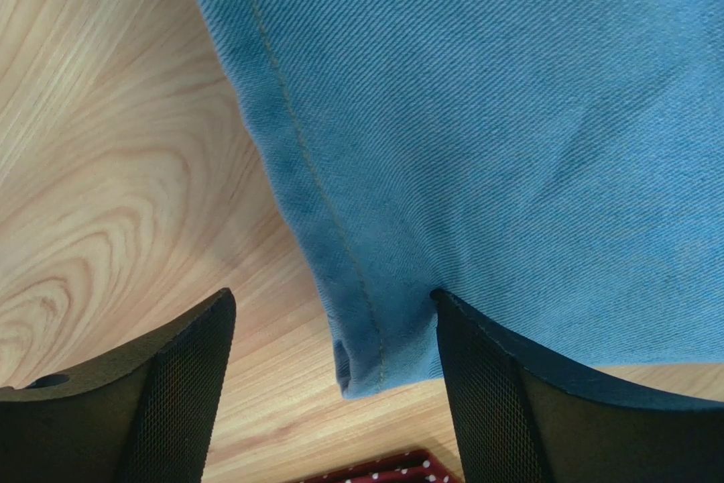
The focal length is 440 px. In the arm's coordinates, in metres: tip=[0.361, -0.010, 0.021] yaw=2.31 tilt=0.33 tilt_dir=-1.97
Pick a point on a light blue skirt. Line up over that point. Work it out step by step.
Light blue skirt: pixel (507, 151)
Going straight down, the gripper lands at: (337, 294)
Error right in the image ≈ 0.049 m
Error up in the image ≈ 0.053 m
Image right, in the arm's axes = (cos(yaw), sin(yaw)) = (cos(2.31), sin(2.31)) = (-0.674, 0.739)
Image up, in the arm's axes = (-sin(yaw), cos(yaw)) = (-0.739, -0.674)
Move = error right × image right + error up × image up = 0.049 × (-0.674, 0.739) + 0.053 × (-0.739, -0.674) = (-0.072, 0.000) m
Target = tip + move = (0.361, -0.010) + (-0.072, 0.000) = (0.289, -0.010) m
Length of the move = √((-0.072)² + 0.000²) = 0.072 m
Lined up already (within 0.02 m)? 0.072 ≥ 0.02, so no
